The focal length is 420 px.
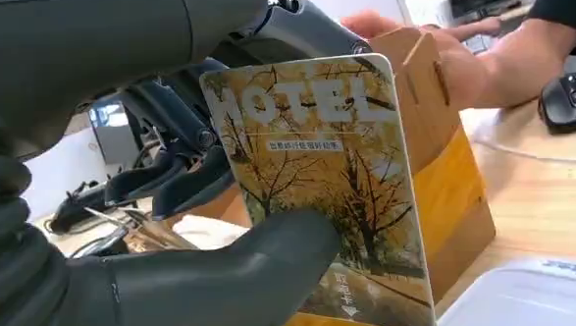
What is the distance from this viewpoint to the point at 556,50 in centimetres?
46.8

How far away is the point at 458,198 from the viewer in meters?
0.23

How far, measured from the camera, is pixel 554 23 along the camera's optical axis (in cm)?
47.6

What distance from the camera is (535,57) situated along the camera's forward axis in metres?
0.46

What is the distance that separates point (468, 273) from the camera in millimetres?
232

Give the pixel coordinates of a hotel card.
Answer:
[325,189]

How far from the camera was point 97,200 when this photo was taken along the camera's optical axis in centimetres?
96.3

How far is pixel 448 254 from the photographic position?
0.745ft

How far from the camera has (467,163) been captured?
0.769ft

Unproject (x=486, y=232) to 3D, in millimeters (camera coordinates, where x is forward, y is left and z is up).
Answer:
(245, -121, -42)
